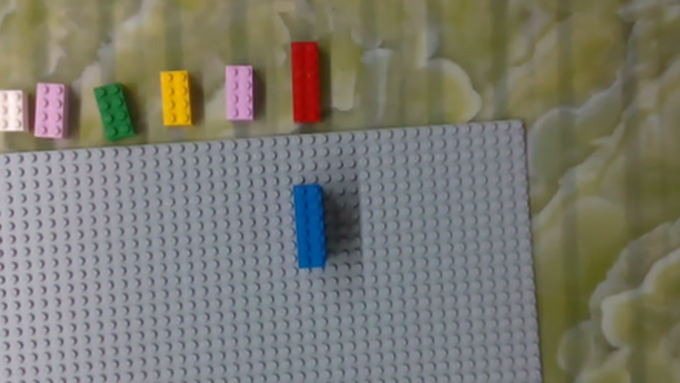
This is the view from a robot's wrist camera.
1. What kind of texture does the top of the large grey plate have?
It's covered in a regular grid of small round studs.
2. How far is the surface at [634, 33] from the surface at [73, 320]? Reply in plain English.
Estimated: 38.1 cm.
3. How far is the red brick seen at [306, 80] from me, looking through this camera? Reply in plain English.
It's roughly 41.3 cm from the lens.
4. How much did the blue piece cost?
I can't tell what it cost just from what I can see.
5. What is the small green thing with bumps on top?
It's a green toy building brick with studs on top.
